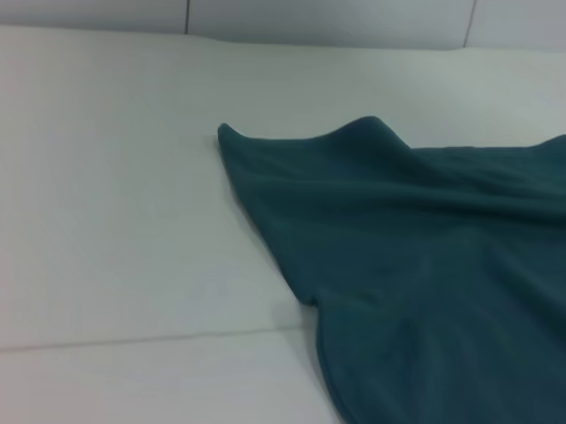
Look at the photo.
Query: Compute the depth of the spot at 289,140 in camera coordinates.
Result: 64.3 cm.
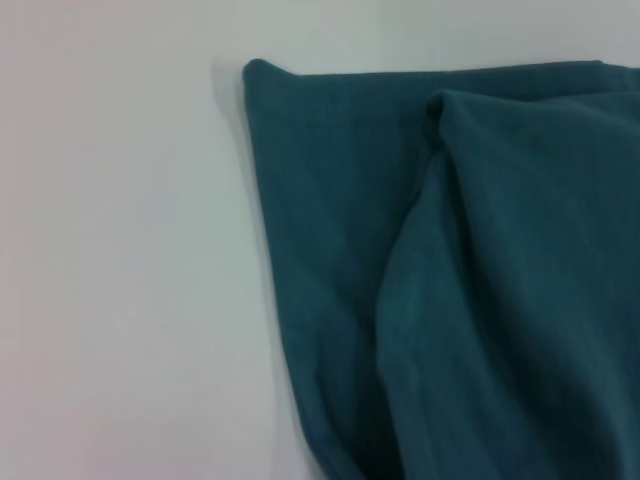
Query: Compute the depth of the shirt at 470,290 in camera coordinates.
Result: 21.2 cm.
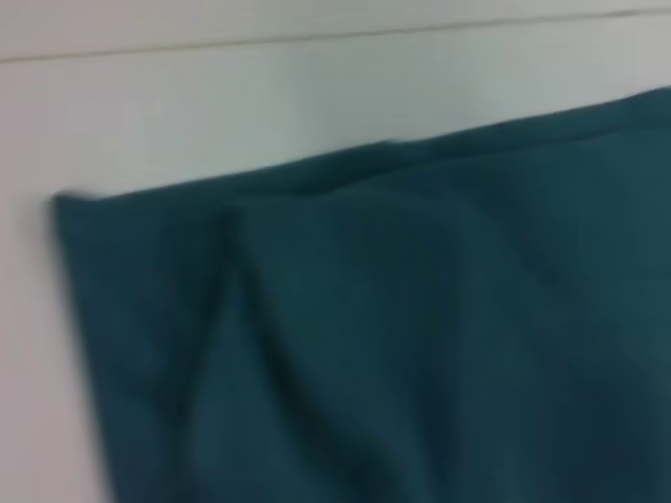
Query: Compute the depth of the spot at 297,298 in camera coordinates.
Result: 25.0 cm.
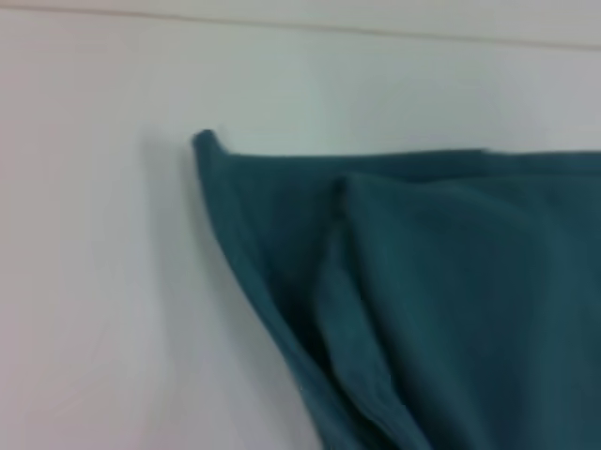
Query: Compute the depth of the spot at 436,410 in camera coordinates.
Result: 24.6 cm.
